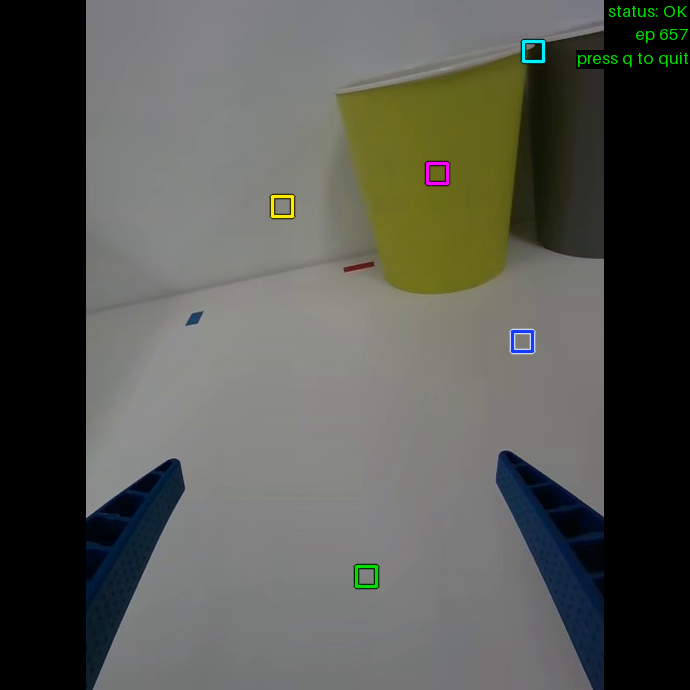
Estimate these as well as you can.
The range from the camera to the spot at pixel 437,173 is 415 mm.
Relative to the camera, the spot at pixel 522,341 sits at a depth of 396 mm.
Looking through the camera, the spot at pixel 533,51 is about 442 mm away.
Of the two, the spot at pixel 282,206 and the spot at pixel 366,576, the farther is the spot at pixel 282,206.
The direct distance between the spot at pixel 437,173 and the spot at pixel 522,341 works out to 183 mm.
